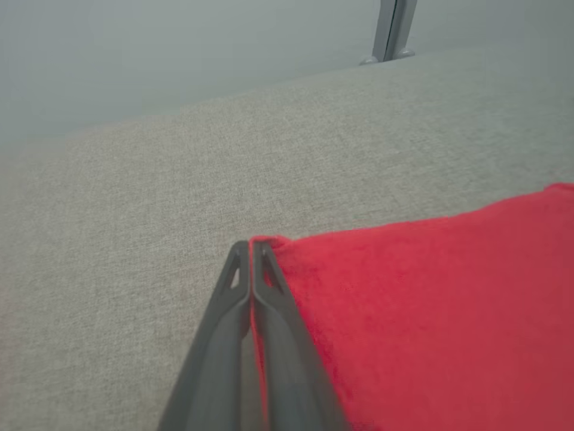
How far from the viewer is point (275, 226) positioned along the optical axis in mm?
152

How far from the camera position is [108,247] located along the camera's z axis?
0.149 meters

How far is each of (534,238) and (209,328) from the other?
0.472 ft

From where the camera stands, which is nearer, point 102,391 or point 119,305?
point 102,391

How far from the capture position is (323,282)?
12.2cm

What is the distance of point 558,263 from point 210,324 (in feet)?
0.468

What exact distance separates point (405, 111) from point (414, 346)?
0.543 ft

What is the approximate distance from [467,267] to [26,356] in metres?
0.194

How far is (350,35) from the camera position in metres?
0.530

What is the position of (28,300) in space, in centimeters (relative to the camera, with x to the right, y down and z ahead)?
(-13.0, 4.3, 13.1)

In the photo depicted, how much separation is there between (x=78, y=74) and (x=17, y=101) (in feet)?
0.362

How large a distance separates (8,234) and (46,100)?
39.9cm

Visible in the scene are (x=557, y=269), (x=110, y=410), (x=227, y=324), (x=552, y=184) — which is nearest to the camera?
(x=227, y=324)

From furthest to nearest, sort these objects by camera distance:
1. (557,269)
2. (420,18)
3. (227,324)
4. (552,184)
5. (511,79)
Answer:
(420,18), (511,79), (552,184), (557,269), (227,324)

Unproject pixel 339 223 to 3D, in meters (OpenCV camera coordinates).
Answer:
(0.026, 0.004, 0.151)

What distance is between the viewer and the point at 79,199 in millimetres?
178

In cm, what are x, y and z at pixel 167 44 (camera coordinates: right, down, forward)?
(-18.4, -26.3, 44.3)

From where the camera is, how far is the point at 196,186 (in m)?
0.176

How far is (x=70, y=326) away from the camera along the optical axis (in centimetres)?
12.1

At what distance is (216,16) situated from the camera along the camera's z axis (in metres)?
0.441

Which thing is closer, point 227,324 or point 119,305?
point 227,324

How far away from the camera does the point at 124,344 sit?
11.6 cm

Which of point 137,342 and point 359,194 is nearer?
point 137,342
